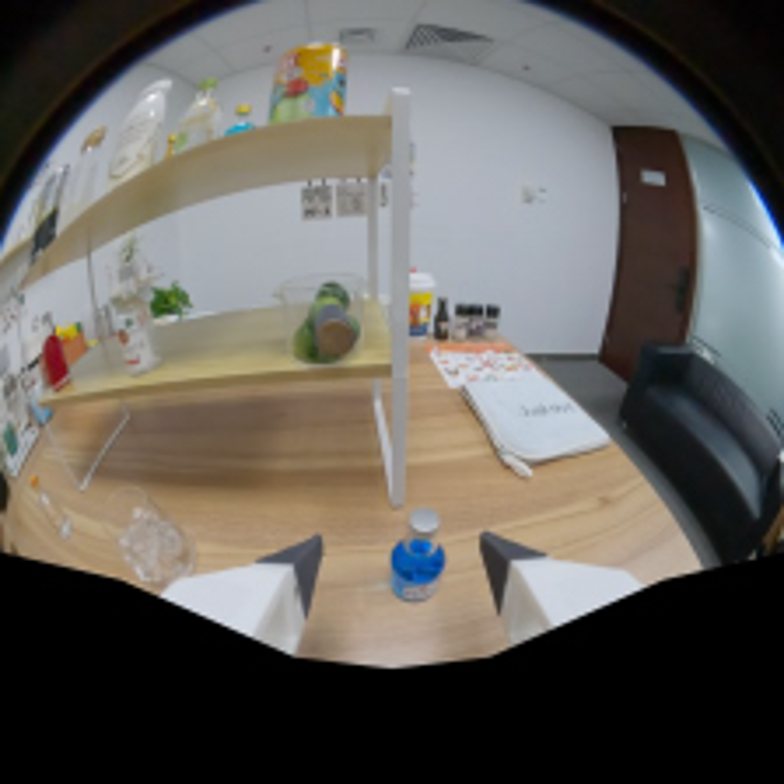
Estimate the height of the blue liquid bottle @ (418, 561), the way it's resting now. around 10.0 cm
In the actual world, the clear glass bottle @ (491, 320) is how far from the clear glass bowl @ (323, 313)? around 60.2 cm
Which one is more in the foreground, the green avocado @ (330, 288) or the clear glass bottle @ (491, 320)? the green avocado
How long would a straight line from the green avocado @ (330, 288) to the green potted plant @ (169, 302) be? around 144.4 cm
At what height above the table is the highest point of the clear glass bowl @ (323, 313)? around 21.4 cm
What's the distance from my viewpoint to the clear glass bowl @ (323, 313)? around 16.2 cm
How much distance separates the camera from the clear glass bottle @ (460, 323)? around 67.9 cm
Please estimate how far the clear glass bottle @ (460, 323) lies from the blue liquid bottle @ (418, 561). around 58.3 cm
